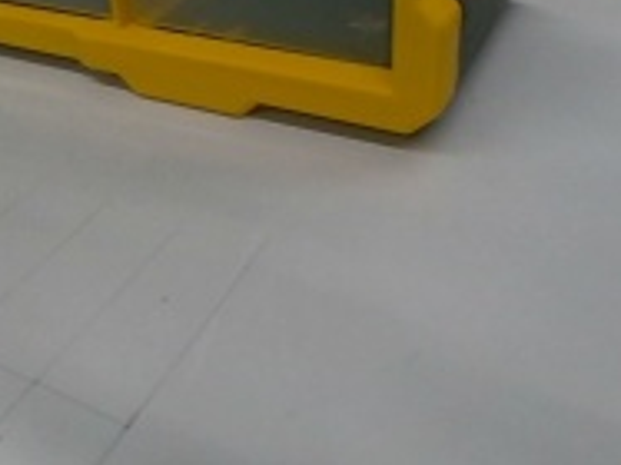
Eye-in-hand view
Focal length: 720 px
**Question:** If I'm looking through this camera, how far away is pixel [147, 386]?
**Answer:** 0.182 metres

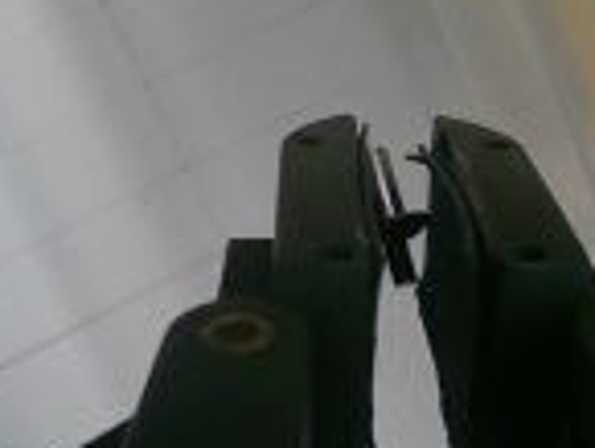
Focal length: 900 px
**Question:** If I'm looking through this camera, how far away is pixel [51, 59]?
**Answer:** 0.284 metres

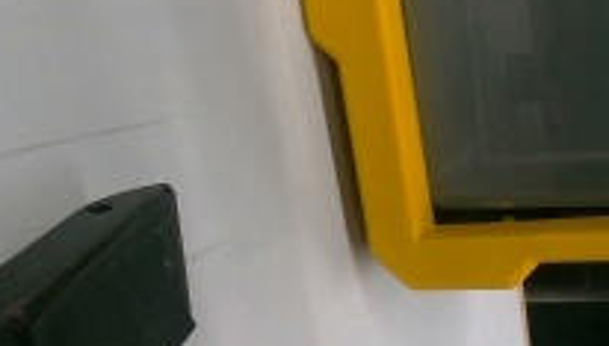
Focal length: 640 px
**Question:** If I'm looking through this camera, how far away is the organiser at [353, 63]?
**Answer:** 0.180 metres

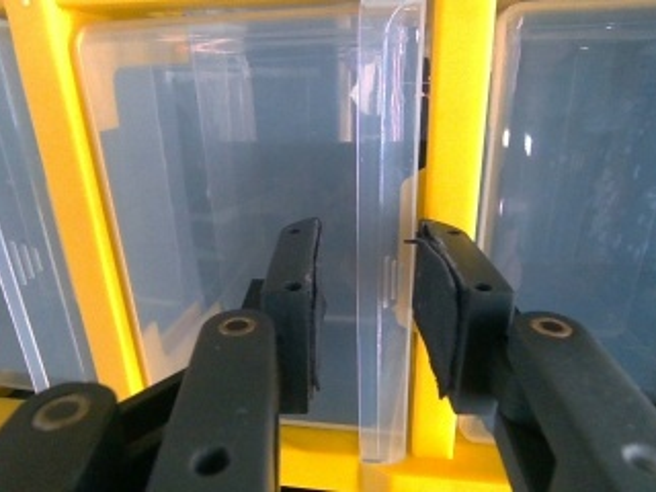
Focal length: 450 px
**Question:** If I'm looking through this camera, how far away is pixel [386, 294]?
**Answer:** 0.104 metres

